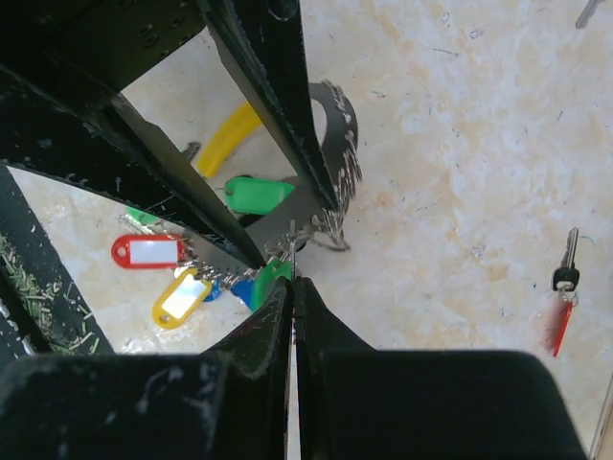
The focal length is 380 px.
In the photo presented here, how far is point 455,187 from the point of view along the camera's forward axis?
0.273 m

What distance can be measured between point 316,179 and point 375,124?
14.9cm

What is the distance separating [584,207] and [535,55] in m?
0.126

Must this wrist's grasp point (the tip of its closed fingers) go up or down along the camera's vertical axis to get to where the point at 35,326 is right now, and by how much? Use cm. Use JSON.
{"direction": "down", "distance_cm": 4.2}

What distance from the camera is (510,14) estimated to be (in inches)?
10.19

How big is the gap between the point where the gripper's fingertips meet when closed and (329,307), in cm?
12.7

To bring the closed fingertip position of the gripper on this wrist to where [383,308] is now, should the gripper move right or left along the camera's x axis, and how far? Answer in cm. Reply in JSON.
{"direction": "right", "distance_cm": 6.1}

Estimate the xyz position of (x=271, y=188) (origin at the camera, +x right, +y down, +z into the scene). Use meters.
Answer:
(-0.022, -0.028, 0.233)

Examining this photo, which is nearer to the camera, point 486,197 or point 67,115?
point 67,115

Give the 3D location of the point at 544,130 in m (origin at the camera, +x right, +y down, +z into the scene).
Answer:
(0.179, -0.077, 0.279)

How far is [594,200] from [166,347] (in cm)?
34.5

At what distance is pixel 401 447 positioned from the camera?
1.16 inches

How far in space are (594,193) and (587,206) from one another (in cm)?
1.2

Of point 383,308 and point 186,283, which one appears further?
point 383,308

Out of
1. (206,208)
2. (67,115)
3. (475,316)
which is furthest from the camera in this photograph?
(475,316)

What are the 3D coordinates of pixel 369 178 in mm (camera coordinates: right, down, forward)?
(43, -38, 260)

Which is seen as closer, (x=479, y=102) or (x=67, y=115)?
(x=67, y=115)

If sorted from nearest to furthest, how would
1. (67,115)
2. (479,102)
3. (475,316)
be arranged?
(67,115) → (479,102) → (475,316)

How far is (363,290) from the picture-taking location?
27.3 centimetres

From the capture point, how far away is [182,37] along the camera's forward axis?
12.6 centimetres

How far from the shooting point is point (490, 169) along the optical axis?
276 millimetres

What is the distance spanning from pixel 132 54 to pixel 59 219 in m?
0.159

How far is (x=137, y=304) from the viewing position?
0.804 ft

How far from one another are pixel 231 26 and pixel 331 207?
0.071 meters

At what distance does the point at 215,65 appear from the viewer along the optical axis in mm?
229

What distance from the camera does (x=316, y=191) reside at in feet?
0.424

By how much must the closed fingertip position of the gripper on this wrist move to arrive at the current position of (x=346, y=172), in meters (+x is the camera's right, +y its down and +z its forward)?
(0.020, -0.045, 0.006)
